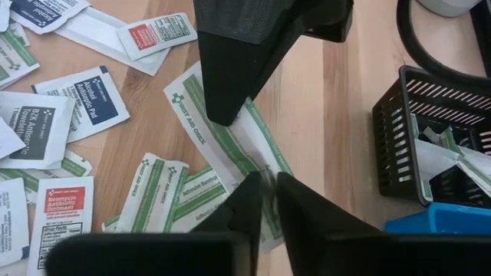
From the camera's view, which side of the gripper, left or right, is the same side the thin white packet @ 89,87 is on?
left
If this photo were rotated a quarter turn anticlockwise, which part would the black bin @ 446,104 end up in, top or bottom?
top
